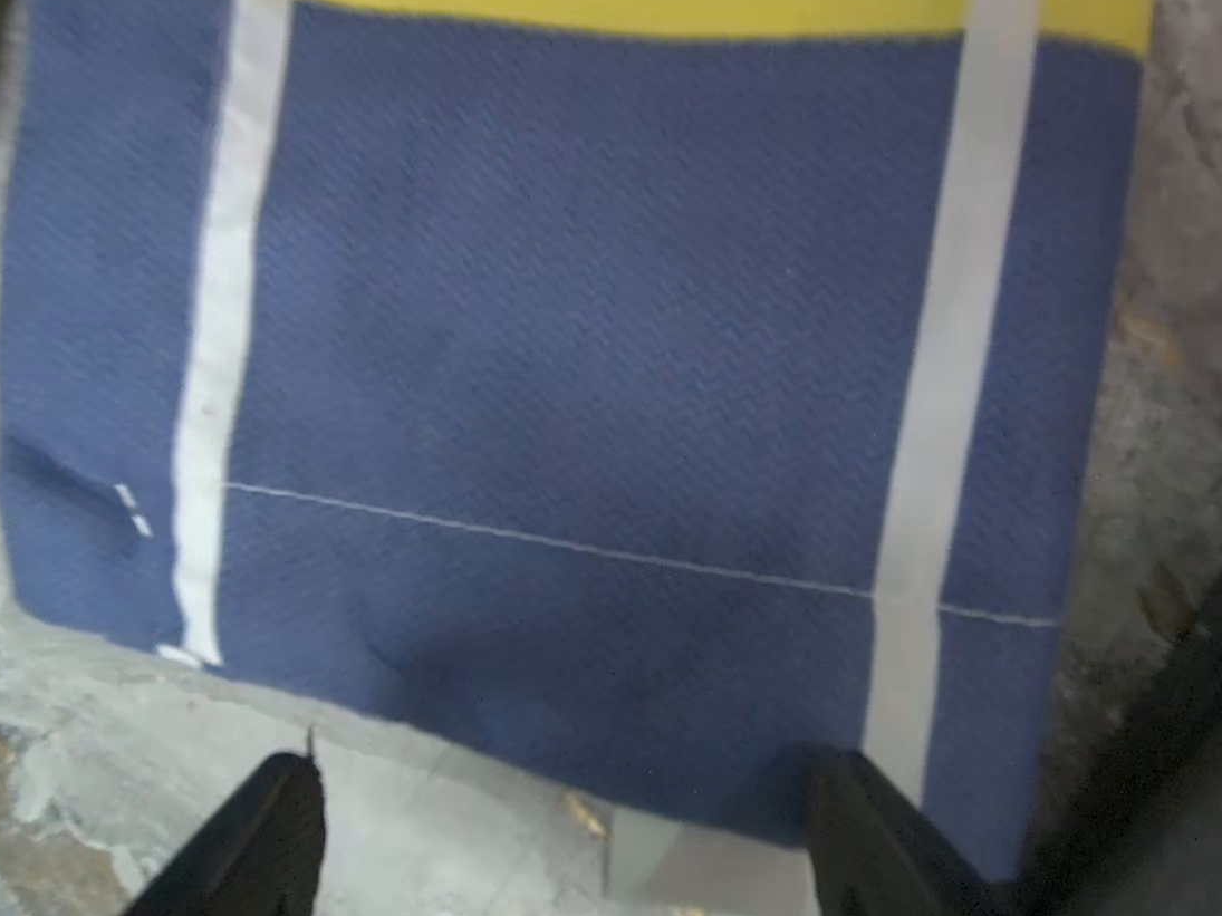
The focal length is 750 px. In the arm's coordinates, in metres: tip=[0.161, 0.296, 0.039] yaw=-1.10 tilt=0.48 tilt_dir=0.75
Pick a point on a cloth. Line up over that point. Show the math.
Cloth: at (566, 213)
Spot straight below the gripper: (600, 758)
Error right in the image ≈ -0.004 m
Error up in the image ≈ 0.070 m
Image right, in the arm's axes = (cos(yaw), sin(yaw)) = (cos(-1.10), sin(-1.10)) = (0.454, -0.891)
Image up, in the arm's axes = (-sin(yaw), cos(yaw)) = (0.891, 0.454)
Move = error right · image right + error up · image up = -0.004 · (0.454, -0.891) + 0.070 · (0.891, 0.454) = (0.061, 0.035) m
Target = tip + move = (0.161, 0.296) + (0.061, 0.035) = (0.222, 0.331) m
Length of the move = √(0.061² + 0.035²) = 0.070 m
Already lined up (within 0.02 m)? 0.070 ≥ 0.02, so no
